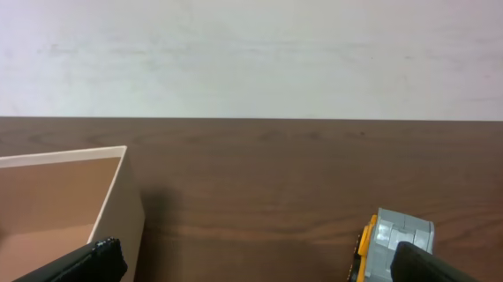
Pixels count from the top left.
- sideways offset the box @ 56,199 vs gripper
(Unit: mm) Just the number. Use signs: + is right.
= -216
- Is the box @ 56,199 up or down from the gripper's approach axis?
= down
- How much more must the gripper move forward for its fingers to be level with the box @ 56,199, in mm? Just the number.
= 190
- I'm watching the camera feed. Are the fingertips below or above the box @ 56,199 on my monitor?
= below
